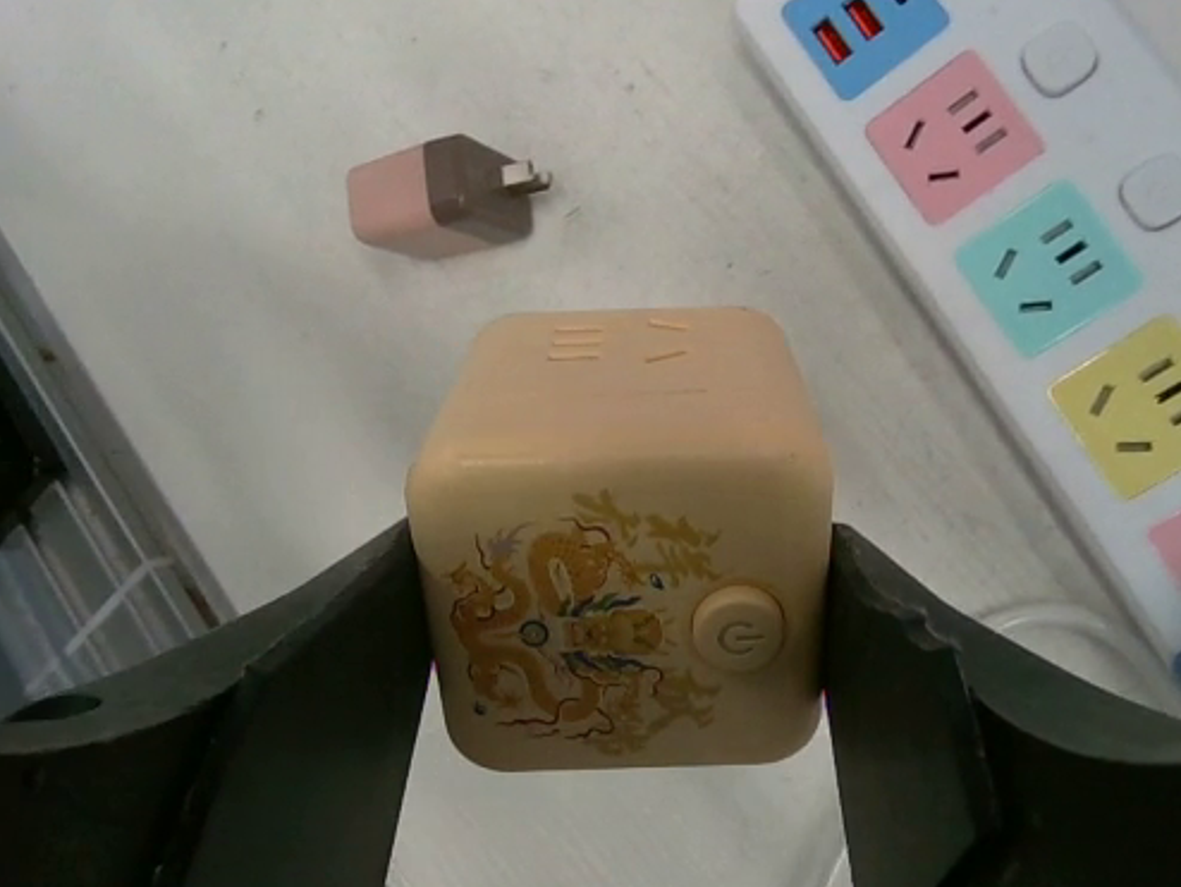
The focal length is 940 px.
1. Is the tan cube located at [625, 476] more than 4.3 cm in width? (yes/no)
Yes
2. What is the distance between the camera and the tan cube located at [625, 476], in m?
0.121
